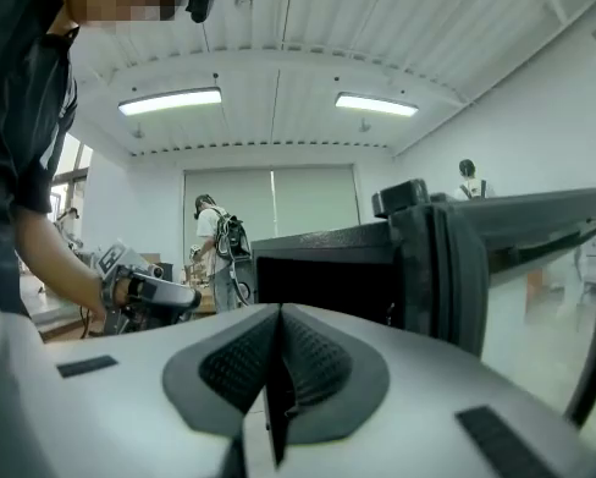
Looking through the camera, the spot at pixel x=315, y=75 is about 5.3 ft away.
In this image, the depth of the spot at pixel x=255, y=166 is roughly 10.8 ft.
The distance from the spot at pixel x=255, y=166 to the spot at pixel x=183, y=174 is 4.7 ft.
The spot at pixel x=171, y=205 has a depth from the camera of 9.5 ft.
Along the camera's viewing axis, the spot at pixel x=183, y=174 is 9.8 ft out.
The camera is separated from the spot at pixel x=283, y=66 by 4.4 ft.
